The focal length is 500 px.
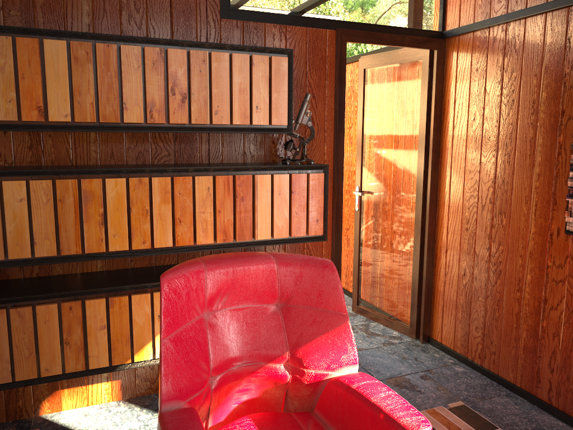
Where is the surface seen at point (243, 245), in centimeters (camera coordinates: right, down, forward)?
(-20, 15, 237)

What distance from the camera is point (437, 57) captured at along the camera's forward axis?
299 cm

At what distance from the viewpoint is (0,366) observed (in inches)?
79.1

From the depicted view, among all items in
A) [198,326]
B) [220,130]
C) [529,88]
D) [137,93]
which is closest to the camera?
[198,326]

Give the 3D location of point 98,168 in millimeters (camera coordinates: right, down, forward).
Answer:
(-790, -196, 2083)

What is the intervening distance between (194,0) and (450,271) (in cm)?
212

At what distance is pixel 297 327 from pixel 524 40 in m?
1.92

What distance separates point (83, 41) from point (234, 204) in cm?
93

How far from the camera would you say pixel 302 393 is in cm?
160

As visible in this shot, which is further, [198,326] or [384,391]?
[198,326]

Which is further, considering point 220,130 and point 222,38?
point 222,38

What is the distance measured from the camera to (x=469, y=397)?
260cm

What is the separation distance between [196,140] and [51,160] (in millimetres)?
675

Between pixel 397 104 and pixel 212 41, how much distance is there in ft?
4.60

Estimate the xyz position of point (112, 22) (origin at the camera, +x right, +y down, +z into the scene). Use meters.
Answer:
(-0.80, -0.88, 2.28)

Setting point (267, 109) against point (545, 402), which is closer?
point (267, 109)

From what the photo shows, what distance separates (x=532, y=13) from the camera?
241 cm

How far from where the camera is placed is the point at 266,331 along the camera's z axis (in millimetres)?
1599

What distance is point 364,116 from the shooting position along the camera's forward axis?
3.59m

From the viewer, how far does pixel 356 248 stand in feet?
12.4

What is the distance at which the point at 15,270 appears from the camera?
2.27 meters

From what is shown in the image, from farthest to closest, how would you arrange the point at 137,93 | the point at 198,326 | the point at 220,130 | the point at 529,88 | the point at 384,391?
the point at 529,88, the point at 220,130, the point at 137,93, the point at 198,326, the point at 384,391

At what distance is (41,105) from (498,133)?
222 centimetres
